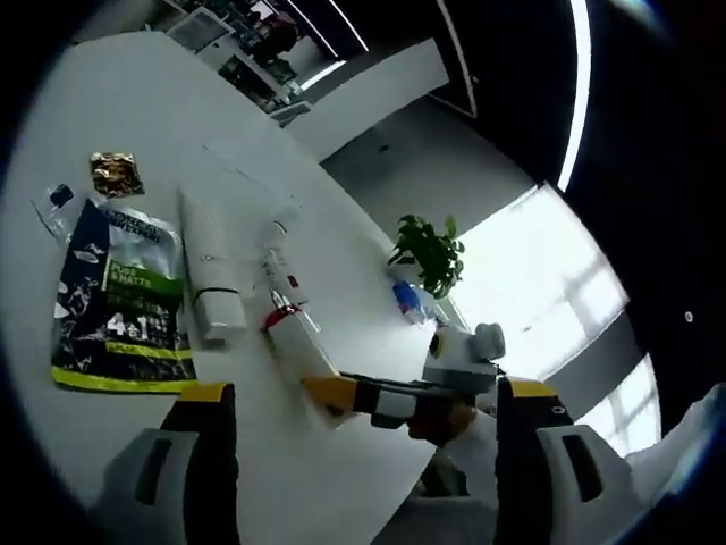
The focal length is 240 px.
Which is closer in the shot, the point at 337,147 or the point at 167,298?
the point at 167,298

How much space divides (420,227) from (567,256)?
7.019ft

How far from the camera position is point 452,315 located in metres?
2.28

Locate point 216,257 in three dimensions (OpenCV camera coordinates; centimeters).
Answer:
(-14.0, -1.4, 19.0)

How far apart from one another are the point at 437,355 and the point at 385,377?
0.23m

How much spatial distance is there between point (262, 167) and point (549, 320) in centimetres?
259.6

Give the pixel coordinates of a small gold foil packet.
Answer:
(114,173)

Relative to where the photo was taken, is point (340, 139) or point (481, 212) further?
point (340, 139)

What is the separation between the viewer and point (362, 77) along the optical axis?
6.860ft

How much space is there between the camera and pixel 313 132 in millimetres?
2514

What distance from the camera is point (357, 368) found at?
0.36m

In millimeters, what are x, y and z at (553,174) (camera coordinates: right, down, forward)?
(2326, -1219, 2135)

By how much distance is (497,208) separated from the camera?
240.2 cm

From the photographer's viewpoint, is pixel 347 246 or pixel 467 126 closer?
pixel 347 246

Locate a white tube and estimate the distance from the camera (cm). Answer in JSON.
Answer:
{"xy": [204, 273], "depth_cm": 17.2}

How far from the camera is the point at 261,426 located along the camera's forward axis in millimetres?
158

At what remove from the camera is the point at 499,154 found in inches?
100.48

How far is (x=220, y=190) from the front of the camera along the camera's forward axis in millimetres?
287

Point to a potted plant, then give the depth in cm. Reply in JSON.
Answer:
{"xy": [431, 252], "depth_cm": 95.5}

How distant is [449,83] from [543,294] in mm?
3228
